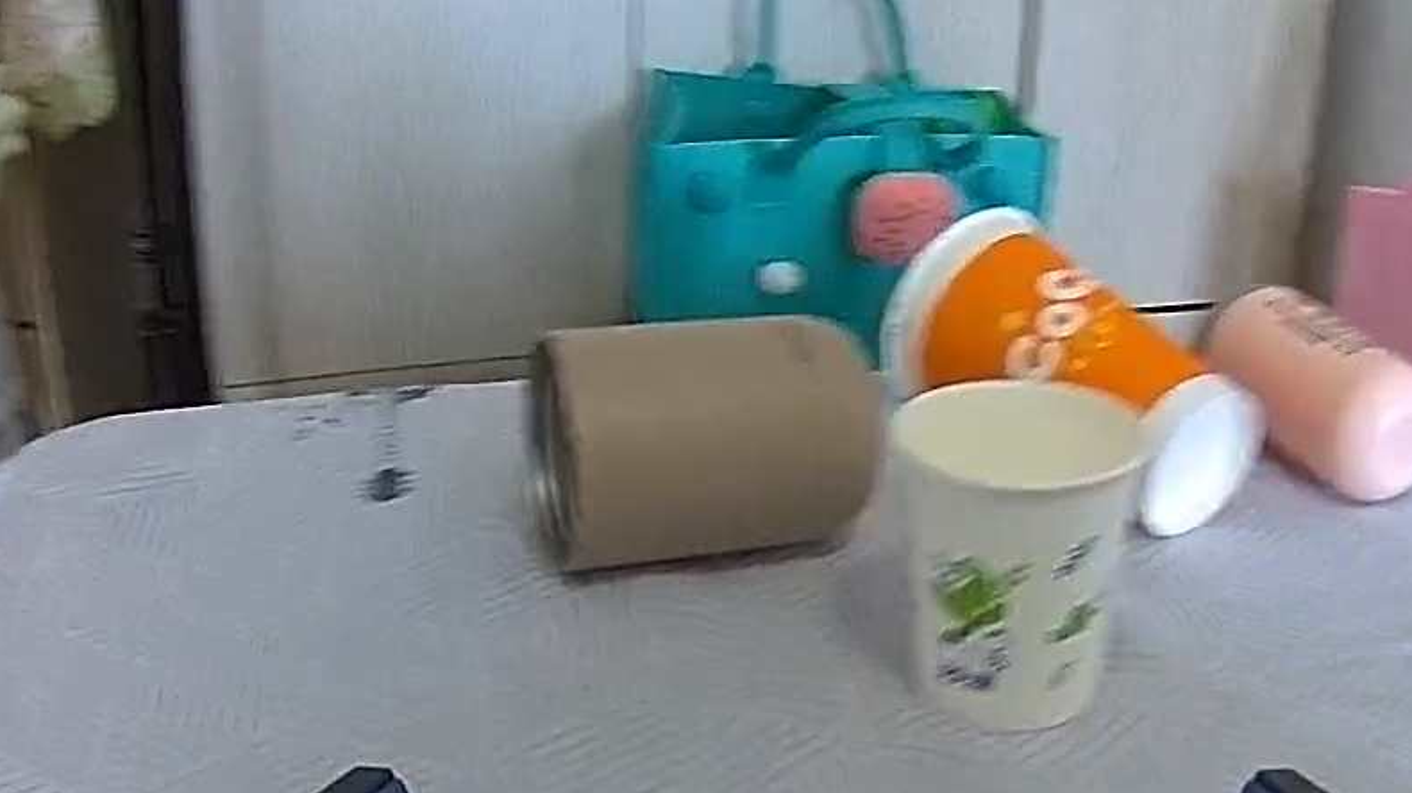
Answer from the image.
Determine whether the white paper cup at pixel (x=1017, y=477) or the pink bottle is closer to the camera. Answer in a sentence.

Between the white paper cup at pixel (x=1017, y=477) and the pink bottle, the one that comes first in depth is the white paper cup.

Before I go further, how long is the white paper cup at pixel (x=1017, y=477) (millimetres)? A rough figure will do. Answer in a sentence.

Taking its longest dimension, the white paper cup at pixel (x=1017, y=477) measures about 98 mm.

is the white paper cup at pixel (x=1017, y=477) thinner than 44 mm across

No.

